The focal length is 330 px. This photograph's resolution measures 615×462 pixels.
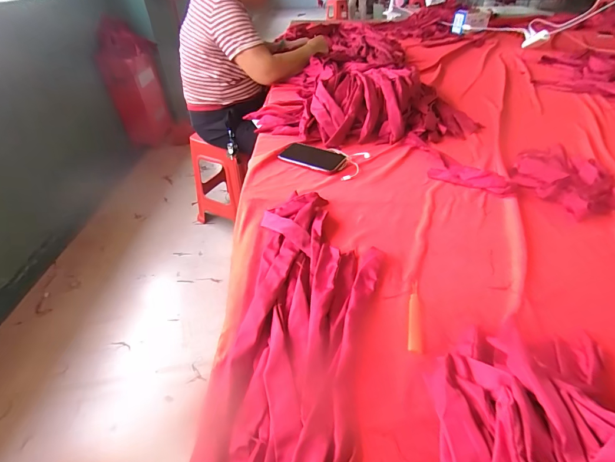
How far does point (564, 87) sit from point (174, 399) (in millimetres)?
1870

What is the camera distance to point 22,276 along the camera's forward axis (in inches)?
63.06

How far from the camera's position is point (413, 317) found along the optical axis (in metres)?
0.448

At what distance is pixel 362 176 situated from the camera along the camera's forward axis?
74.0 centimetres

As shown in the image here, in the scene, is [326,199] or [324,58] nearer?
[326,199]

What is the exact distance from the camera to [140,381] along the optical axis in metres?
1.185

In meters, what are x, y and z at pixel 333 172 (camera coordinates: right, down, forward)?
(0.058, -0.131, 0.739)

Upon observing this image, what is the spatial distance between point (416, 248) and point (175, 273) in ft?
4.581

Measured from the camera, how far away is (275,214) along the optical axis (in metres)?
0.608

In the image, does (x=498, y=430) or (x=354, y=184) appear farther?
(x=354, y=184)

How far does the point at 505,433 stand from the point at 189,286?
1.476m

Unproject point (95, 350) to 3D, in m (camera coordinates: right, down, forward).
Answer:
(-0.840, 0.473, 1.300)

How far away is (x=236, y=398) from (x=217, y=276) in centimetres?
128.9

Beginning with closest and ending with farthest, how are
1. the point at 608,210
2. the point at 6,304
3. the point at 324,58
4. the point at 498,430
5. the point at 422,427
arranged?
the point at 498,430 → the point at 422,427 → the point at 608,210 → the point at 324,58 → the point at 6,304

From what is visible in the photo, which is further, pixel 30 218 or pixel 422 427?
pixel 30 218

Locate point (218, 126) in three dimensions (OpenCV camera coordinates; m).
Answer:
(-0.396, -0.464, 1.454)

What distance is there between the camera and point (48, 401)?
1.175 m

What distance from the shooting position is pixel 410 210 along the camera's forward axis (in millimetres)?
638

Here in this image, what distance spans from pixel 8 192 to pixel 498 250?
2.051m

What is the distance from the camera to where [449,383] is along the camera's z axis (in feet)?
1.127

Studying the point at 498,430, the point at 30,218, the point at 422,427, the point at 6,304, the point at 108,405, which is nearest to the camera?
the point at 498,430

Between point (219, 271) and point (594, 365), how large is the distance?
146.1 cm

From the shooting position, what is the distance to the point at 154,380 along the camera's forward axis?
118.0cm
